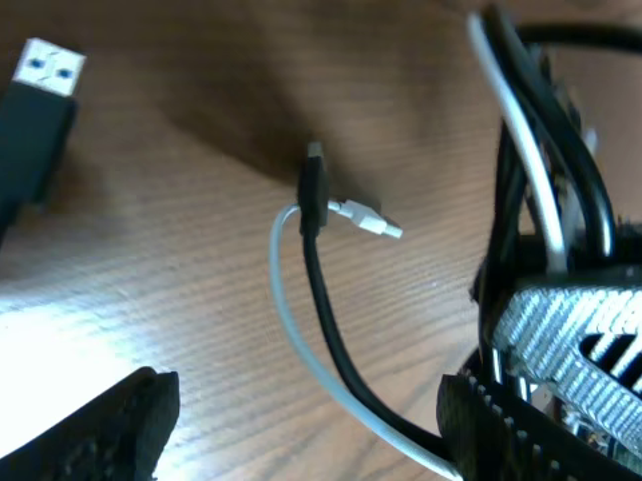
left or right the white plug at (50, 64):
left
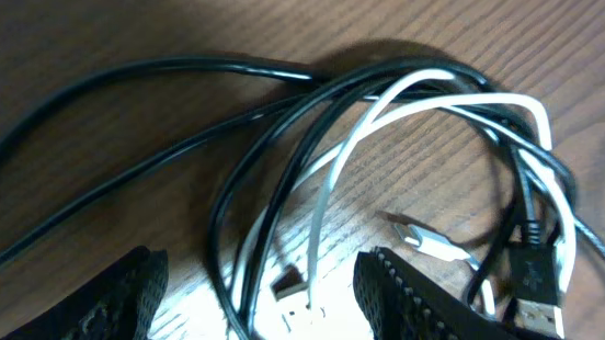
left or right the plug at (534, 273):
right
